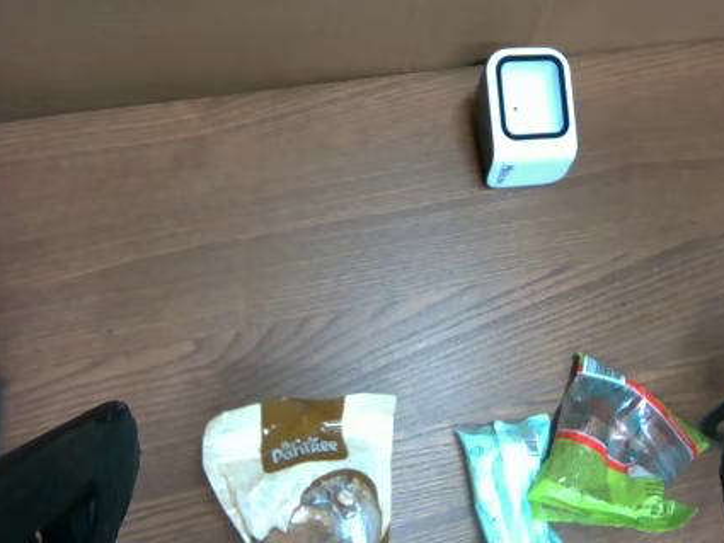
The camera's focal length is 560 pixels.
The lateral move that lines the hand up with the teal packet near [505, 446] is 7 cm to the right.
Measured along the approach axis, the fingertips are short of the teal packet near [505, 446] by 29 cm.
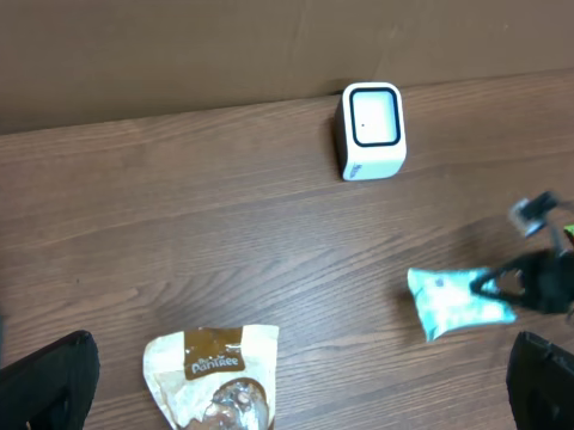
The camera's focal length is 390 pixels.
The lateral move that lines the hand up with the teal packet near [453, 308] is 19 cm to the right.
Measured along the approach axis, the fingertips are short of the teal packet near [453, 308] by 32 cm.
